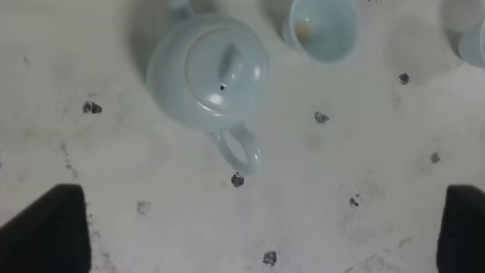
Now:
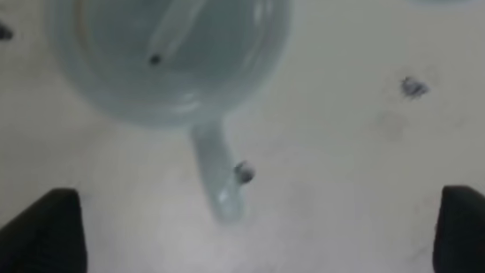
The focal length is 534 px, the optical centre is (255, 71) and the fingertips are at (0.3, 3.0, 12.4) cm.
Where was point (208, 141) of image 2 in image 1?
[240, 132]
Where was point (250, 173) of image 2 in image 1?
[242, 178]
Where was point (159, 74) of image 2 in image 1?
[225, 93]
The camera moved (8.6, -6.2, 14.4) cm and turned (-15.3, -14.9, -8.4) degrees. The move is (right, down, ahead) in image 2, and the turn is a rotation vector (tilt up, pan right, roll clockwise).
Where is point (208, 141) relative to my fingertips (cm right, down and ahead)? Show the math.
Match in image 1: (240, 132)
Lens distortion: small
Corrected for the turn = (240, 132) rotated by (15.3, 14.9, 8.4) degrees = (383, -4)
Shift in x = 383 - 208 = 175 px
Pixels from centre = 383 - 255 = 128 px
Depth = (focal length * move right - pixels from centre * move ahead) / shift = (534 * 8.6 - 128 * 14.4) / 175 = (4592.4 - 1843.2) / 175 = 2749.2 / 175 = 15.7 cm
Right of the camera = (x - centre x) * depth / focal length = (208 - 255) * 15.7 / 534 = -1.4 cm
Down from the camera = (y - centre y) * depth / focal length = (141 - 71) * 15.7 / 534 = 2.1 cm
Offset = (right, down, depth) - fingertips = (-1.4, 2.1, 15.7) - (0.3, 3.0, 12.4) = (-1.7, -0.9, 3.3) cm
Is that point where the fingertips would close? no
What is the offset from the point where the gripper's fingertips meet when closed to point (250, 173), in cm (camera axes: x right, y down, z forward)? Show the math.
Match in image 1: (242, 178)
Lens distortion: small
Corrected for the turn = (242, 178) rotated by (15.3, 14.9, 8.4) degrees = (377, 42)
Shift in y = 42 - 173 = -131 px
Pixels from centre = 42 - 71 = -29 px
Depth = (focal length * move down - pixels from centre * move ahead) / shift = (534 * (-6.2) - (-29) * 14.4) / (-131) = (-3310.8 - (-417.6)) / (-131) = -2893.2 / (-131) = 22.1 cm
Right of the camera = (x - centre x) * depth / focal length = (250 - 255) * 22.1 / 534 = -0.2 cm
Down from the camera = (y - centre y) * depth / focal length = (173 - 71) * 22.1 / 534 = 4.2 cm
Offset = (right, down, depth) - fingertips = (-0.2, 4.2, 22.1) - (0.3, 3.0, 12.4) = (-0.5, 1.2, 9.7) cm
Is that point where the fingertips would close? no
